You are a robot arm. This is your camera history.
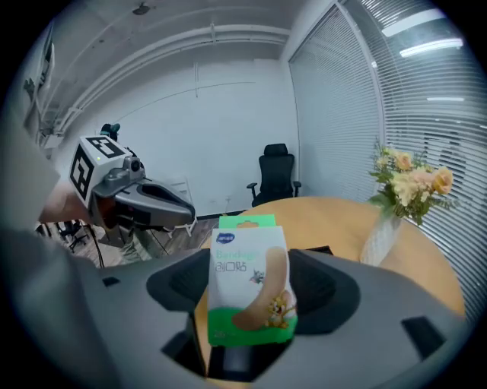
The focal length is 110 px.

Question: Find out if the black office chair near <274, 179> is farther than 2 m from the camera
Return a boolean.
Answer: false

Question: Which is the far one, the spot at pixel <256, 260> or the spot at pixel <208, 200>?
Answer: the spot at pixel <208, 200>

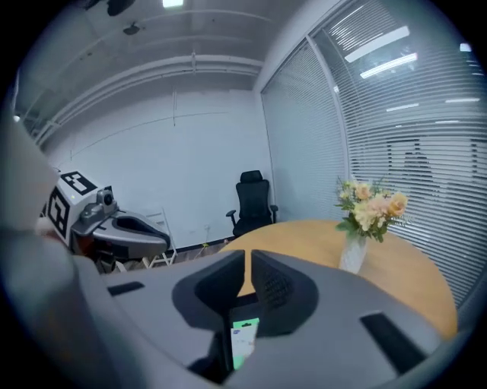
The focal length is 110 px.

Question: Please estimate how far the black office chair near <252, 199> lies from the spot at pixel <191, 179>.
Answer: 0.92 m

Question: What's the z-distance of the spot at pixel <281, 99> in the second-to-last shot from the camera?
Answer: 1.31 m

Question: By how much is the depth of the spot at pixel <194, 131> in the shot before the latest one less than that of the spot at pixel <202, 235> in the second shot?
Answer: 0.28 m

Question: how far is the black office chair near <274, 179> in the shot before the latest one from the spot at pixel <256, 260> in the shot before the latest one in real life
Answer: 1.57 m

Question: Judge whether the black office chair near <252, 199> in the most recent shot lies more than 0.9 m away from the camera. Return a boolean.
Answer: true

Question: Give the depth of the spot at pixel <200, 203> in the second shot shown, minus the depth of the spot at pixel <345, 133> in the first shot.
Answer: 0.96 m

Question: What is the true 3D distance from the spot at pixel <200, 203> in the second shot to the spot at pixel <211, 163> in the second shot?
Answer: 0.61 m

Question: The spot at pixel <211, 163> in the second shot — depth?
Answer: 1.57 m

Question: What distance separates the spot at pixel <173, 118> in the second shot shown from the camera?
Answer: 1.31 m

